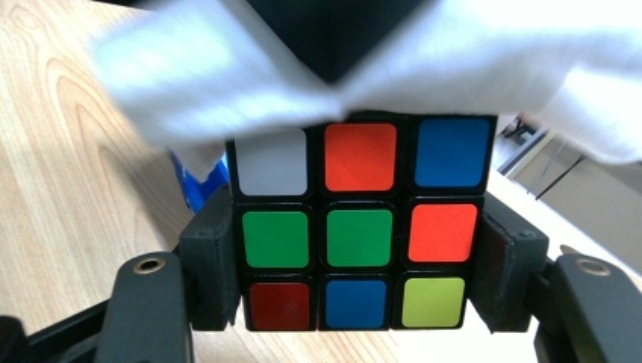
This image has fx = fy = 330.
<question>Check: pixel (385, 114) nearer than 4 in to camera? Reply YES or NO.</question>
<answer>YES</answer>
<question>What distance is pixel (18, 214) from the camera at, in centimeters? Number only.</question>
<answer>16.2</answer>
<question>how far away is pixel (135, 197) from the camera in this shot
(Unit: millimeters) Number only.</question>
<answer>197</answer>
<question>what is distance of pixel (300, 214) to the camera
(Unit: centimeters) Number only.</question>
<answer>7.8</answer>
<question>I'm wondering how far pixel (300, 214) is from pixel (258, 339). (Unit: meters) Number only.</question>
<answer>0.113</answer>
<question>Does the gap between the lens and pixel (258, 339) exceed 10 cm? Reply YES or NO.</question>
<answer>YES</answer>
